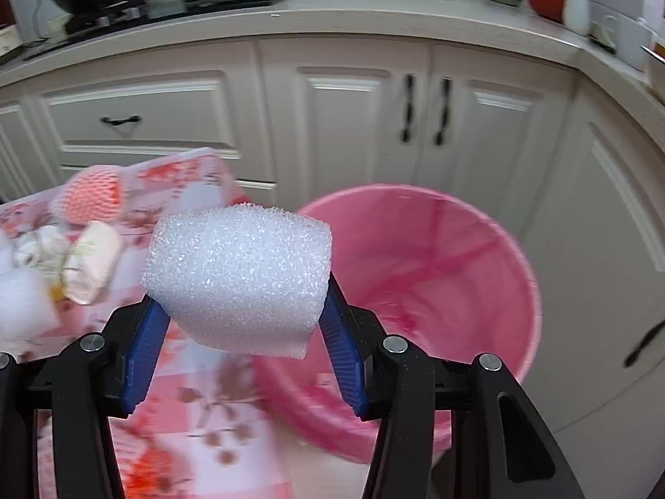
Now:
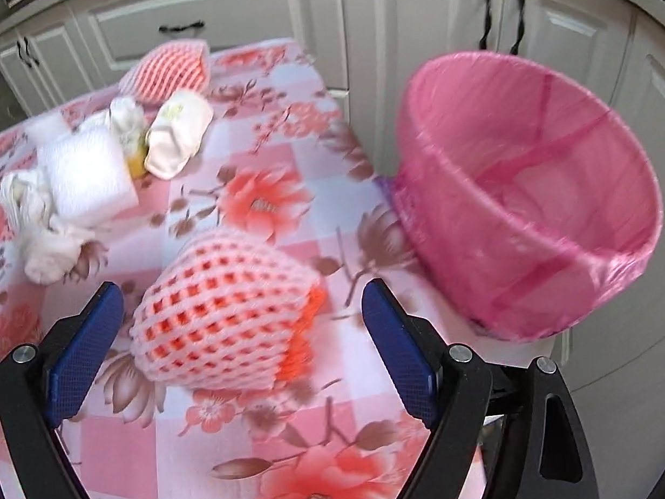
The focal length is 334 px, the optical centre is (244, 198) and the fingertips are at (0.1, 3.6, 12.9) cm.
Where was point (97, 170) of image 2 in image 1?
[24, 305]
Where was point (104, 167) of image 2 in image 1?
[29, 302]
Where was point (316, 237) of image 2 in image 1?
[183, 371]
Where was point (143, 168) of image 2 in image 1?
[63, 295]
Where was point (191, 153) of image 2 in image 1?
[100, 285]
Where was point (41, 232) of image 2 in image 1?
out of view
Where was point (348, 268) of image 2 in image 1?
[204, 398]
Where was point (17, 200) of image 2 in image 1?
out of view
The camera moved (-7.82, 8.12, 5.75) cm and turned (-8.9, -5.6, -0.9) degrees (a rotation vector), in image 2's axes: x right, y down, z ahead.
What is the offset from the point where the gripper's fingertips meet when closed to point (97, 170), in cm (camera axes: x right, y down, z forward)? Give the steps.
Match in image 1: (24, 305)
Lens distortion: too large to triangulate
Estimated depth ≈ 24.4 cm
Right of the camera ≈ -11.6 cm
Down from the camera ≈ -2.1 cm
From the fingertips = (right, down, depth) - fingertips = (-11.6, -2.1, 24.4) - (0.1, 3.6, 12.9) = (-11.7, -5.7, 11.5) cm
Between the fingers? no
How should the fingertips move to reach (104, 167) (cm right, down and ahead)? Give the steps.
Match in image 1: (29, 302)
Lens distortion: too large to triangulate
Estimated depth ≈ 24.7 cm
Right of the camera ≈ -11.1 cm
Down from the camera ≈ -2.5 cm
From the fingertips = (right, down, depth) - fingertips = (-11.1, -2.5, 24.7) - (0.1, 3.6, 12.9) = (-11.2, -6.1, 11.8) cm
Between the fingers? no
